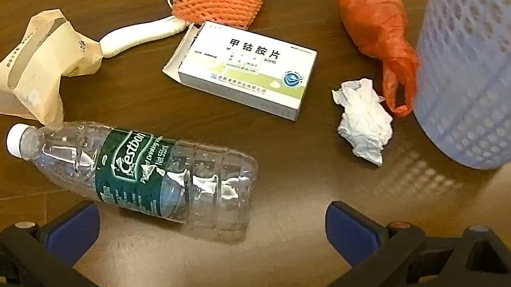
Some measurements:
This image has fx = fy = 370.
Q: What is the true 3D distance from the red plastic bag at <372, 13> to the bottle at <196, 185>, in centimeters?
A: Roughly 23.8 centimeters in a straight line.
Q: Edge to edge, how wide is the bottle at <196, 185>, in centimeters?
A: 5.9 centimeters
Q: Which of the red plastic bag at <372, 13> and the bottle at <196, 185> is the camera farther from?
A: The red plastic bag is deeper.
